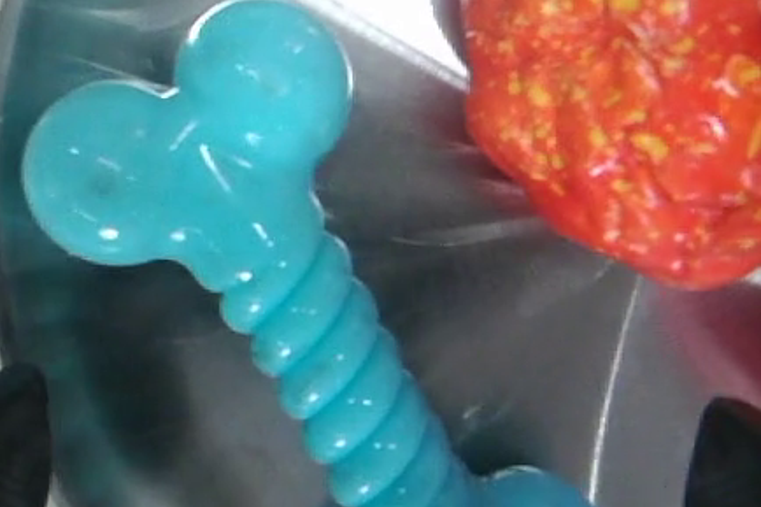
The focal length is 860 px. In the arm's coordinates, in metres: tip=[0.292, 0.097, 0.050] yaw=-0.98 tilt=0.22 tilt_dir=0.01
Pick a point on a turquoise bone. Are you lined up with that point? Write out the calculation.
Turquoise bone: pixel (325, 342)
Where the gripper would land: (338, 384)
Offset right in the picture ≈ -0.002 m
Offset up in the picture ≈ 0.007 m
Picture right, in the arm's axes = (cos(yaw), sin(yaw)) = (cos(-0.98), sin(-0.98)) = (0.557, -0.830)
Picture up, in the arm's axes = (-sin(yaw), cos(yaw)) = (0.830, 0.557)
Move = offset right × picture right + offset up × picture up = -0.002 × (0.557, -0.830) + 0.007 × (0.830, 0.557) = (0.005, 0.006) m
Target = tip + move = (0.292, 0.097) + (0.005, 0.006) = (0.297, 0.103) m
Distance to move = √(0.005² + 0.006²) = 0.008 m
Lined up (within 0.02 m)? 0.008 < 0.02, so yes
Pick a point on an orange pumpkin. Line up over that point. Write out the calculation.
Orange pumpkin: pixel (674, 72)
Where the gripper would land: (338, 384)
Offset right in the picture ≈ 0.044 m
Offset up in the picture ≈ 0.056 m
Picture right, in the arm's axes = (cos(yaw), sin(yaw)) = (cos(-0.98), sin(-0.98)) = (0.557, -0.830)
Picture up, in the arm's axes = (-sin(yaw), cos(yaw)) = (0.830, 0.557)
Move = offset right × picture right + offset up × picture up = 0.044 × (0.557, -0.830) + 0.056 × (0.830, 0.557) = (0.071, -0.005) m
Target = tip + move = (0.292, 0.097) + (0.071, -0.005) = (0.363, 0.092) m
Distance to move = √(0.071² + (-0.005)²) = 0.071 m
Lined up before the move (within 0.02 m)? 0.071 ≥ 0.02, so no
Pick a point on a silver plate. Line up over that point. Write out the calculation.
Silver plate: pixel (551, 351)
Where the gripper would land: (338, 384)
Offset right in the picture ≈ 0.048 m
Offset up in the picture ≈ -0.002 m
Picture right, in the arm's axes = (cos(yaw), sin(yaw)) = (cos(-0.98), sin(-0.98)) = (0.557, -0.830)
Picture up, in the arm's axes = (-sin(yaw), cos(yaw)) = (0.830, 0.557)
Move = offset right × picture right + offset up × picture up = 0.048 × (0.557, -0.830) + (-0.002) × (0.830, 0.557) = (0.025, -0.041) m
Target = tip + move = (0.292, 0.097) + (0.025, -0.041) = (0.317, 0.056) m
Distance to move = √(0.025² + (-0.041)²) = 0.048 m
Lined up before the move (within 0.02 m)? 0.048 ≥ 0.02, so no
